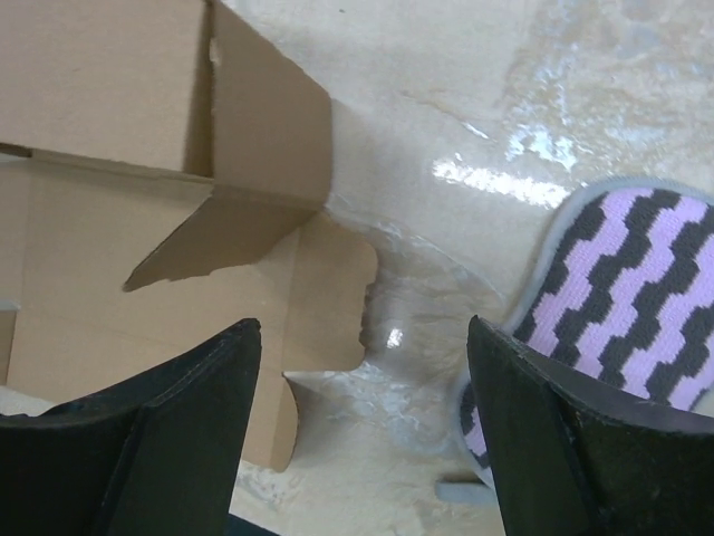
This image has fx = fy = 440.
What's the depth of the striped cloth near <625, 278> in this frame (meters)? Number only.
0.170
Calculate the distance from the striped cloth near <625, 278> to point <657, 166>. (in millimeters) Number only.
52
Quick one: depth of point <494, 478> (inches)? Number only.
4.6
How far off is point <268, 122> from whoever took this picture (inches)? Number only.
6.1
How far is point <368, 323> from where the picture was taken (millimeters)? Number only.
215
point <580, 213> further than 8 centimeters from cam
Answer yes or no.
yes
